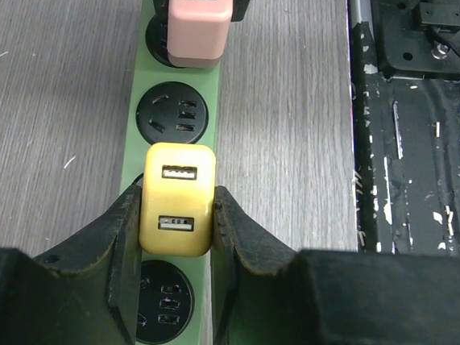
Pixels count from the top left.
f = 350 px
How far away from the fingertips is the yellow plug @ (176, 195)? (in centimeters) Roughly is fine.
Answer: 3cm
